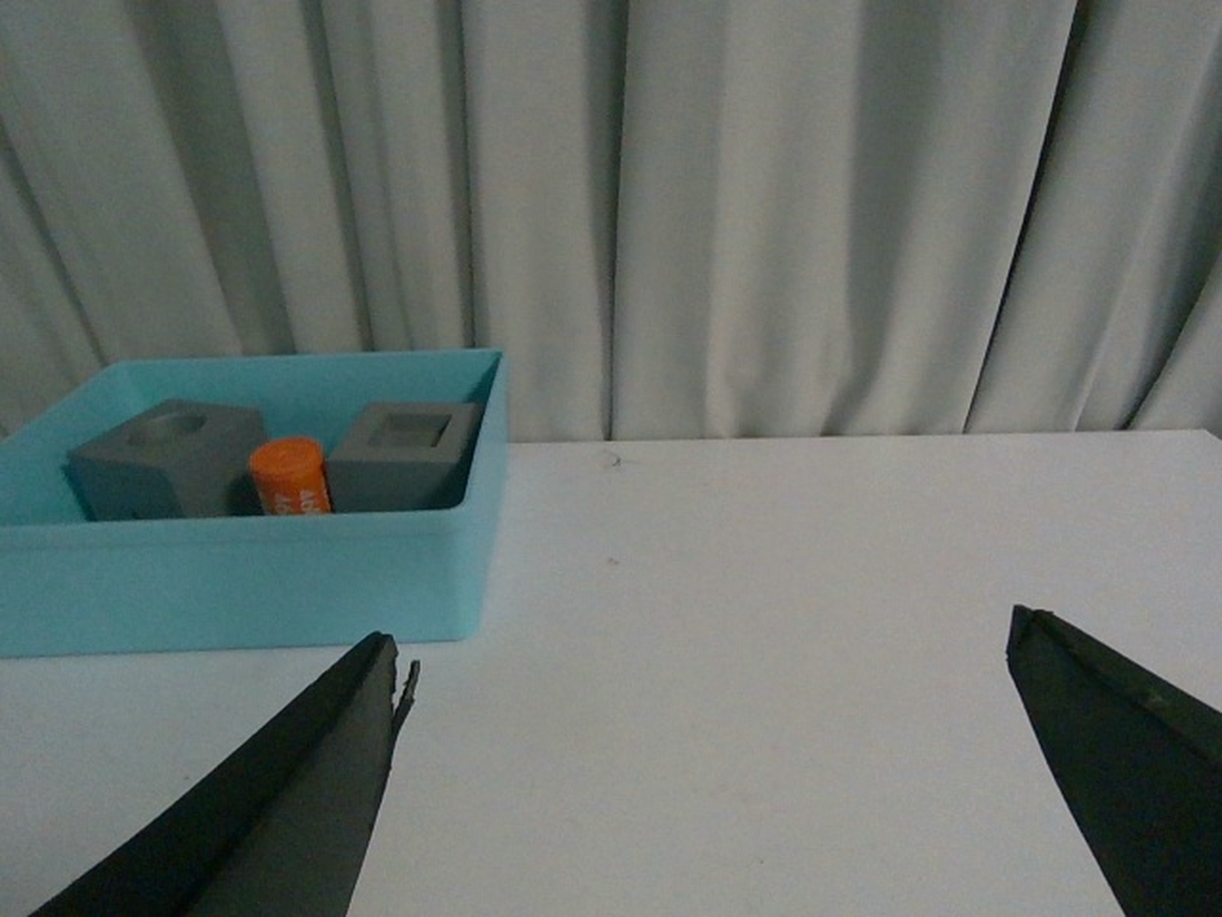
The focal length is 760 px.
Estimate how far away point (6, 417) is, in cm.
68.0
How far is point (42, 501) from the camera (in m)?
0.52
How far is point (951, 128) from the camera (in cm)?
53.5
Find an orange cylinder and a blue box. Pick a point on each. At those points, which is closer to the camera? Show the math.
Orange cylinder: at (287, 467), depth ≈ 49.1 cm
Blue box: at (426, 558), depth ≈ 43.0 cm
Comparison: 43.0 < 49.1
Answer: blue box
